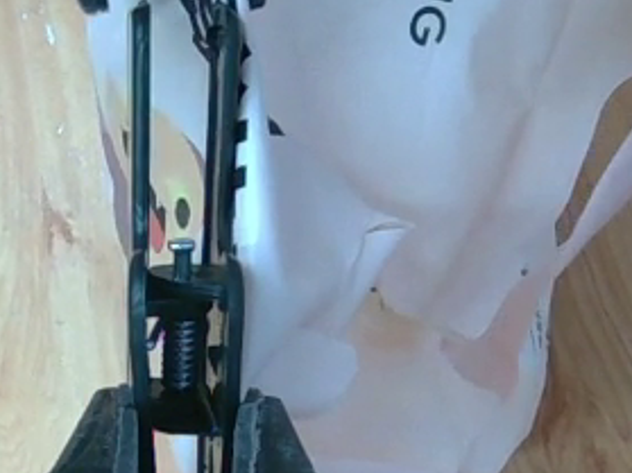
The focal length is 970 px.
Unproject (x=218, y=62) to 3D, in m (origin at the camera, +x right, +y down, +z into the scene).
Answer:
(-0.016, -0.028, 0.158)

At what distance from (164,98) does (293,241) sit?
0.101ft

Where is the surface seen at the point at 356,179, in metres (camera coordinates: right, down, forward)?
(0.006, -0.010, 0.174)

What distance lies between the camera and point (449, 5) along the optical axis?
0.18 metres

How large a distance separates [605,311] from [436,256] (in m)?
0.16

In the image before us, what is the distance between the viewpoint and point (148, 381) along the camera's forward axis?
14.0cm

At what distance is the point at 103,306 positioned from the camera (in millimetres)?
353

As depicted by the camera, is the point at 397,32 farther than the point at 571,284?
No

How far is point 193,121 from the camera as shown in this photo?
15.5 centimetres

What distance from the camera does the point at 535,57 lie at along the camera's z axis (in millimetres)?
193

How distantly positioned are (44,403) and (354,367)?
0.22 metres

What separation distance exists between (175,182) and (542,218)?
85 millimetres

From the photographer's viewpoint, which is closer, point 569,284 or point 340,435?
point 340,435

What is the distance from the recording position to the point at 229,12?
0.530 feet

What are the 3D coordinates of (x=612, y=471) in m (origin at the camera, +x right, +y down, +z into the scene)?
(0.093, 0.075, 0.318)

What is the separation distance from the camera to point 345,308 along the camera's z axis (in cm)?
16.1

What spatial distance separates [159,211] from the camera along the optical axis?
0.505 ft

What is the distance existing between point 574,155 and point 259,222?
3.19 inches

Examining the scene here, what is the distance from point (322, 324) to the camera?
157 mm

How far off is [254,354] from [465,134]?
0.213ft
